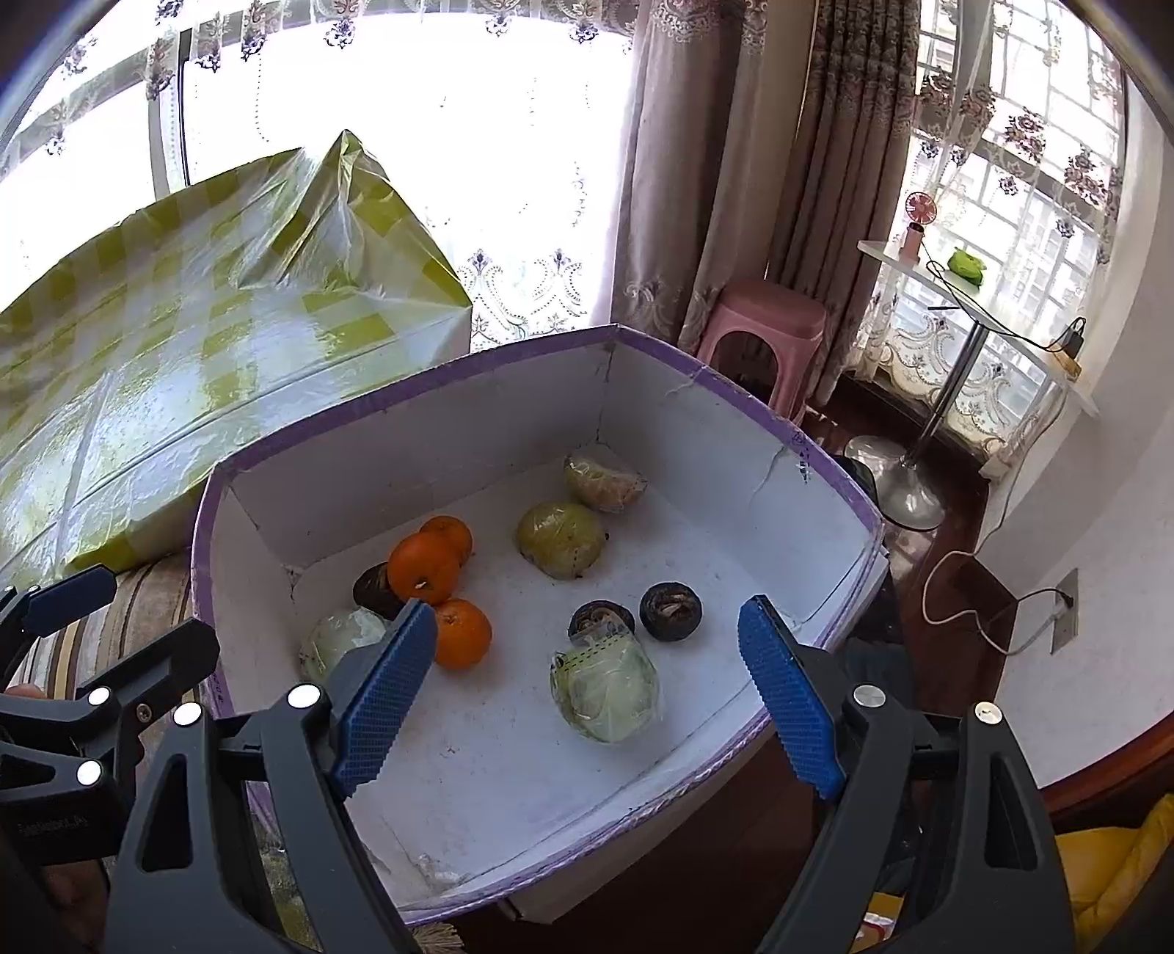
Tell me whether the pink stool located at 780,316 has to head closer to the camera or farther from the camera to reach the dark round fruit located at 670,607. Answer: closer
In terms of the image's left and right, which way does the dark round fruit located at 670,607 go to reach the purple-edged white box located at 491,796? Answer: left
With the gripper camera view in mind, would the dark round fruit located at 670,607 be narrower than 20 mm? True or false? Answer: false
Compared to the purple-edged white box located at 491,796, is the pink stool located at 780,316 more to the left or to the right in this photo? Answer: right
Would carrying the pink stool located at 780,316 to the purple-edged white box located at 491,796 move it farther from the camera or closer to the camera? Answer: closer
